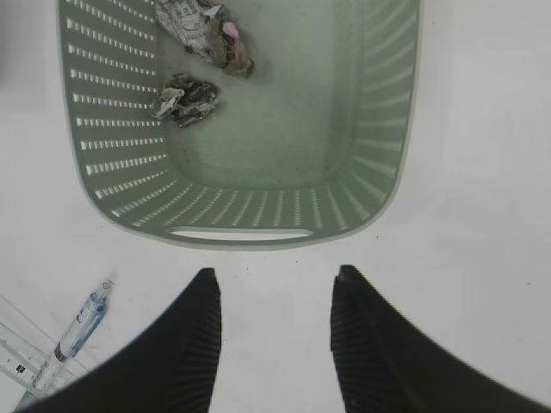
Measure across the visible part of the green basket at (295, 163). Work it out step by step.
Real size ≈ 15.2 cm
Edge pixels: (70, 123), (409, 123)
Size in the image = 409 - 70 = 339 px
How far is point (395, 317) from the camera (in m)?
0.09
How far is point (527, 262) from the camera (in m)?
0.27
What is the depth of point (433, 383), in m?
0.07
